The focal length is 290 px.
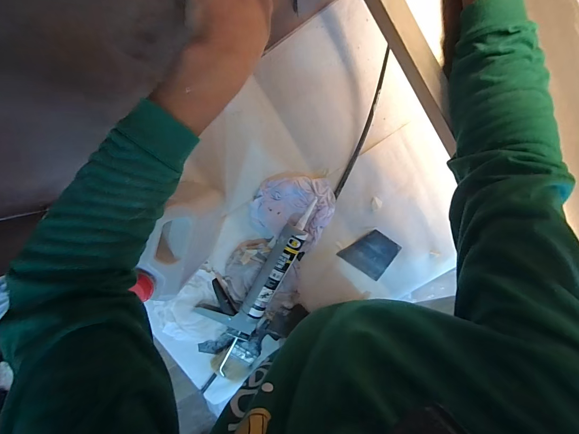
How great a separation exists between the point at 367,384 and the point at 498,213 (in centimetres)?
20.5

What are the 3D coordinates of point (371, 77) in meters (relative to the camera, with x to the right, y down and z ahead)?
(0.168, -0.284, 0.595)

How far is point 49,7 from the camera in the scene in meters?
0.30

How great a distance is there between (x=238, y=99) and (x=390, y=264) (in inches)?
19.28

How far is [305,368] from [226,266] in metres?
0.38

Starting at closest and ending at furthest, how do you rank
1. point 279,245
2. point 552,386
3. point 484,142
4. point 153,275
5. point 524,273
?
1. point 552,386
2. point 524,273
3. point 484,142
4. point 153,275
5. point 279,245

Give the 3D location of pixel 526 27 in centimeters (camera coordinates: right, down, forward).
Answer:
(25.1, -20.0, 30.9)

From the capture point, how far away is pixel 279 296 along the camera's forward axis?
65.8 cm

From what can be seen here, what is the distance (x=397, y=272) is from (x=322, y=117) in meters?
0.39

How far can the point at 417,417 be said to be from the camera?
0.22m

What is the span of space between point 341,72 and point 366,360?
21.09 inches

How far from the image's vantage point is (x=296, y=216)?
0.64 metres

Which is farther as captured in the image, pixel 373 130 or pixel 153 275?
pixel 373 130

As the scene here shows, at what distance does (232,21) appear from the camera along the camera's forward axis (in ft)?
0.87

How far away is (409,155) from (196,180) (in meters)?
0.46

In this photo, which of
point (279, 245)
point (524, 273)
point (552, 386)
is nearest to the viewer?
point (552, 386)

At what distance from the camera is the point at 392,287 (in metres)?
0.67

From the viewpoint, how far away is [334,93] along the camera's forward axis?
60.7cm

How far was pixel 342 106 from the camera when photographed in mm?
611

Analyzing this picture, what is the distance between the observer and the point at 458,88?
354 millimetres

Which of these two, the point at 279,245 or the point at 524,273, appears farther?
the point at 279,245

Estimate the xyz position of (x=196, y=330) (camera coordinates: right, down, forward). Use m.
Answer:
(-0.223, 0.273, 0.700)

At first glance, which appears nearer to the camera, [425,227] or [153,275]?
[153,275]
